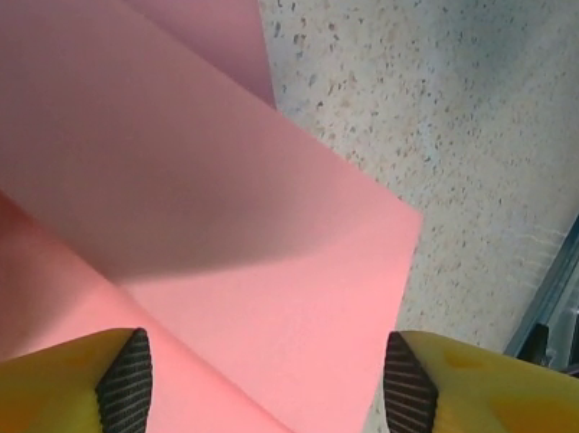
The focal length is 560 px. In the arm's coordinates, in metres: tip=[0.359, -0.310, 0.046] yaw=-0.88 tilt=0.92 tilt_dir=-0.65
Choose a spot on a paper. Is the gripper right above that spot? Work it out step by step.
Paper: pixel (222, 235)
Spot straight below the gripper: (198, 323)
Gap right in the image ≈ 0.006 m
Gap up in the image ≈ 0.016 m
Image right, in the arm's axes = (cos(yaw), sin(yaw)) = (cos(-0.88), sin(-0.88)) = (0.637, -0.771)
Image up, in the arm's axes = (-sin(yaw), cos(yaw)) = (0.771, 0.637)
Move = gap right × image right + gap up × image up = 0.006 × (0.637, -0.771) + 0.016 × (0.771, 0.637) = (0.016, 0.006) m
Goal = tip + move = (0.359, -0.310) + (0.016, 0.006) = (0.375, -0.304) m
Distance to move = √(0.016² + 0.006²) = 0.017 m
Lined up (within 0.02 m)? 0.017 < 0.02, so yes
